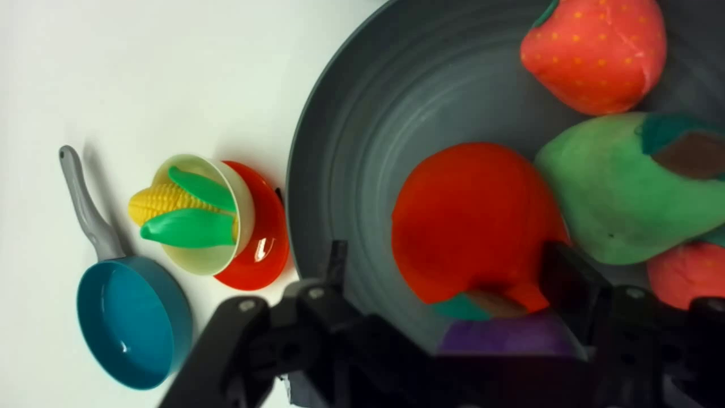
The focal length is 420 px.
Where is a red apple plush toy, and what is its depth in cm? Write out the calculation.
Location: (473, 221)
Opposite edges: (468, 143), (488, 314)
Apparent span = sqrt((488 - 468)^2 + (314 - 143)^2) = 172 px
Actual span ≈ 7.1 cm
Distance from the camera = focal length * actual span / apparent span = 420 * 7.1 / 172 = 17.3 cm
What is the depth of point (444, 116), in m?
0.233
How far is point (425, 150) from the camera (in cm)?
24.2
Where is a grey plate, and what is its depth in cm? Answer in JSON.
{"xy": [346, 130], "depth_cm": 24.5}
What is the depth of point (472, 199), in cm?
16.1
